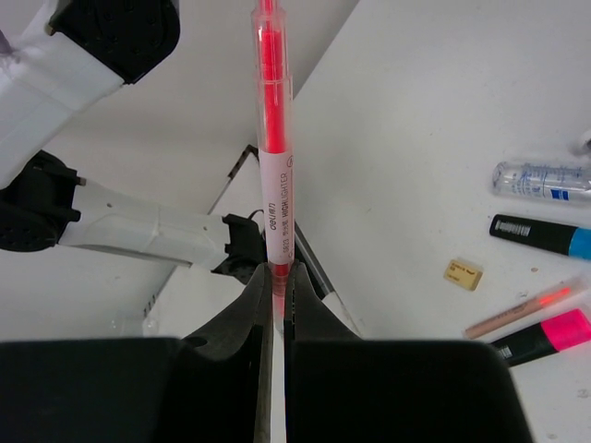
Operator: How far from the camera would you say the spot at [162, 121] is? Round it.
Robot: 70 centimeters
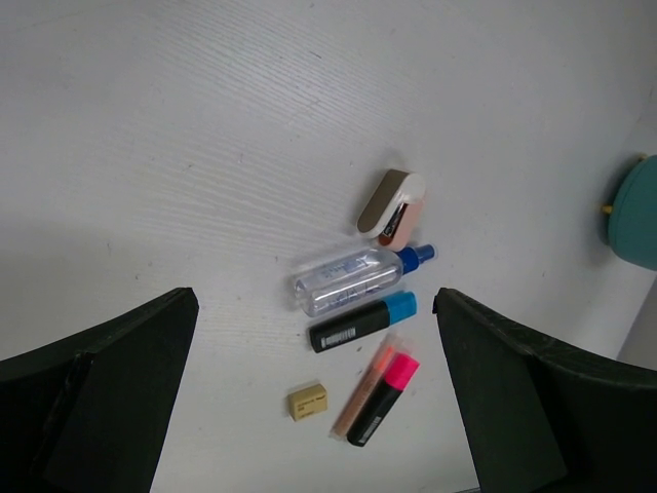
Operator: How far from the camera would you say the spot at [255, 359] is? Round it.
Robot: 33 centimeters
